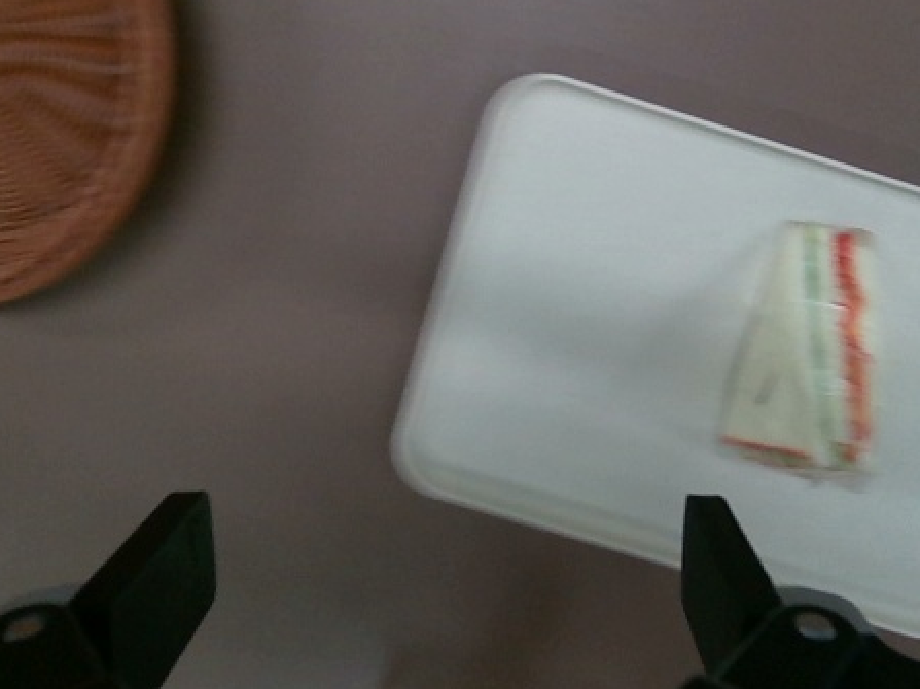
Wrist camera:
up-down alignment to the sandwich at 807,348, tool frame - 6 centimetres down.
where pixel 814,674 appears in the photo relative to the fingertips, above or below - Below.
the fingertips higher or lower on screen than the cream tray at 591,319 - Lower.
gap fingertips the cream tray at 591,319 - 32 centimetres.
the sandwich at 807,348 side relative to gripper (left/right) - Right.
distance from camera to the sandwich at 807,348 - 46 centimetres.
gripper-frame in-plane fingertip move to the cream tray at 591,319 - 6 centimetres right / 4 centimetres down.
